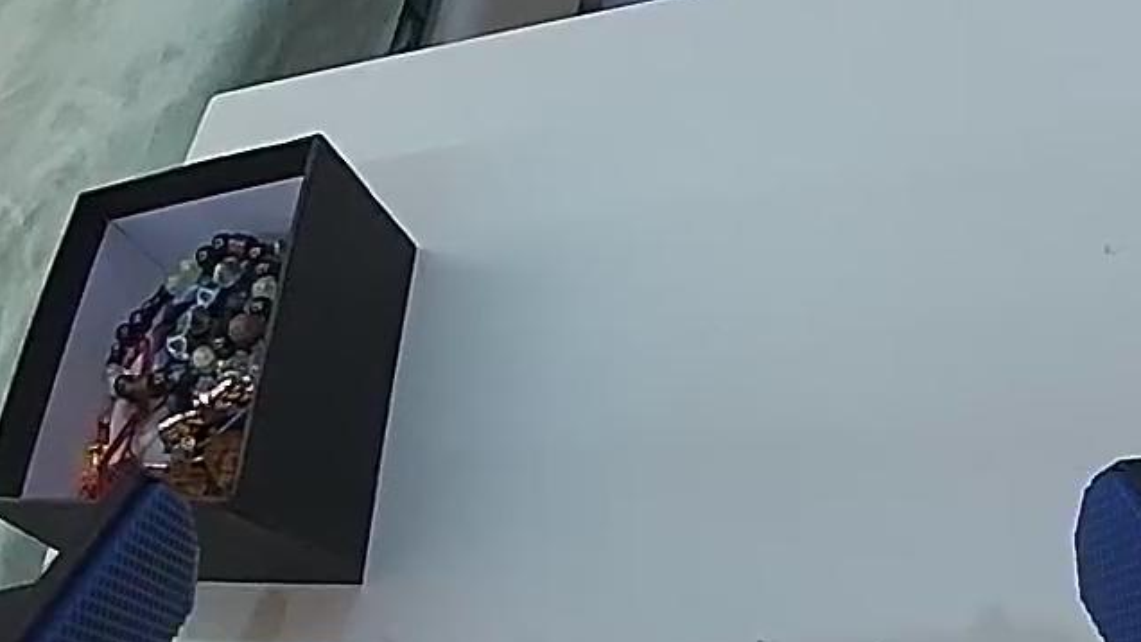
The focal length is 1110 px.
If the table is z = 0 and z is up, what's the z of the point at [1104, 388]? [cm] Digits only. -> 0.0
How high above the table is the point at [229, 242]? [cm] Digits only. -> 3.7
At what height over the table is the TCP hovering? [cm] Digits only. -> 13.3
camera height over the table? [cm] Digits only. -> 24.7
